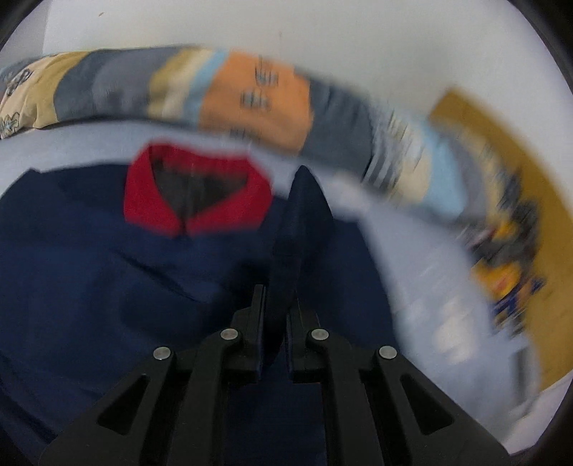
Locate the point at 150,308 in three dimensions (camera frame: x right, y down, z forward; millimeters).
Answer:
(-104, 62, 154)

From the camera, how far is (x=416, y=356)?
0.710 feet

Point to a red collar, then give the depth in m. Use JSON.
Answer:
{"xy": [143, 201], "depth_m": 0.214}

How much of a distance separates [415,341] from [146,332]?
0.317 metres

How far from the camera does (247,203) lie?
0.252 metres

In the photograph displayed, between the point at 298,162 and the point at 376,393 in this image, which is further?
the point at 298,162

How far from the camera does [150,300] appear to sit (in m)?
0.159

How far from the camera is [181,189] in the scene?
0.242m

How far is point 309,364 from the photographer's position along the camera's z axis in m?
0.066

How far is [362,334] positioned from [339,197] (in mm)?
236

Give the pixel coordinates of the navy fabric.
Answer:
(304, 215)

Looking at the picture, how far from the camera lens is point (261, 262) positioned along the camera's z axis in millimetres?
218

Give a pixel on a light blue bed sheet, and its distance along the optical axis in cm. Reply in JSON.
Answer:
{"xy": [423, 272], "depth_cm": 32.3}

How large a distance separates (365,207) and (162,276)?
34.8cm

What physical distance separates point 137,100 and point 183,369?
0.374 meters

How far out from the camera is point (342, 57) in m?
0.621

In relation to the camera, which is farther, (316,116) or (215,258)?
(316,116)

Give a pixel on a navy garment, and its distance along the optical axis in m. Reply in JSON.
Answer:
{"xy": [118, 287], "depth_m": 0.154}

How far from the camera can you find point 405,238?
1.207ft

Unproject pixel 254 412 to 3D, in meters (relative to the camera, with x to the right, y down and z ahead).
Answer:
(-0.017, 0.139, 0.130)

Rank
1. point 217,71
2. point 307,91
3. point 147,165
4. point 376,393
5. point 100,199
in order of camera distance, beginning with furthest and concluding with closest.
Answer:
1. point 307,91
2. point 217,71
3. point 147,165
4. point 100,199
5. point 376,393
